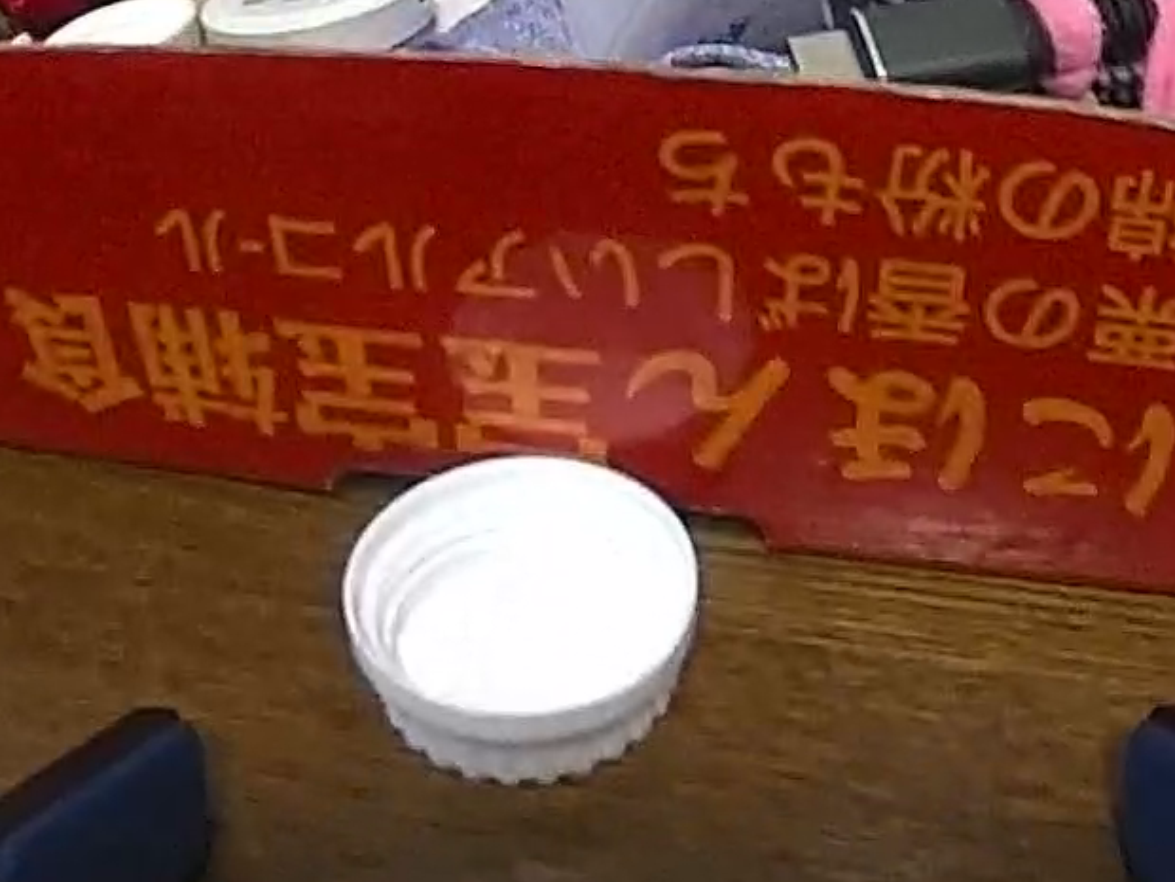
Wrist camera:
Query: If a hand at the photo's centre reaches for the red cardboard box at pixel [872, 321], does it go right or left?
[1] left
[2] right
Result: 2
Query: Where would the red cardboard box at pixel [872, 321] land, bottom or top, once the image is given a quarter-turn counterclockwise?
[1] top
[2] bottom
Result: 1
